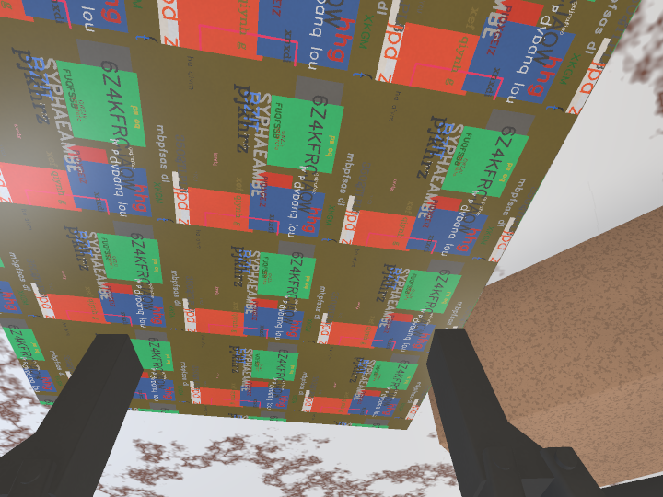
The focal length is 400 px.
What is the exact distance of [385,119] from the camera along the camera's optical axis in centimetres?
12.0

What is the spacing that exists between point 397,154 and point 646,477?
0.539 m

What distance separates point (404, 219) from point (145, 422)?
334 millimetres

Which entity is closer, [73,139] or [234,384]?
[73,139]

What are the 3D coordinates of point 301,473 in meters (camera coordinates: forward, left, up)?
(0.427, 0.032, -0.238)

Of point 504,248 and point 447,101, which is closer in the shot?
point 447,101

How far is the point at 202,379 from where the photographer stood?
198mm

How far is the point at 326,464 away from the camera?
415mm

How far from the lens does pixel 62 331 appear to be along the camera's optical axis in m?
0.175

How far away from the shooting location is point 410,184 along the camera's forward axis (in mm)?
133

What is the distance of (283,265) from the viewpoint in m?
0.154

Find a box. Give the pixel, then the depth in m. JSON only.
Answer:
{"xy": [274, 187], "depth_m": 0.133}

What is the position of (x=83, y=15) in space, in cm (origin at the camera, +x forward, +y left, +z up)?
(10.2, 6.3, 5.9)

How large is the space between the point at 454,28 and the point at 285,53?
0.045 m

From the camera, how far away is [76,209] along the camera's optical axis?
13.7 cm

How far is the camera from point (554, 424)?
0.659ft

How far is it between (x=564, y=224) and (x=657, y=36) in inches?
3.85

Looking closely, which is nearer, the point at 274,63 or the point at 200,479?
the point at 274,63
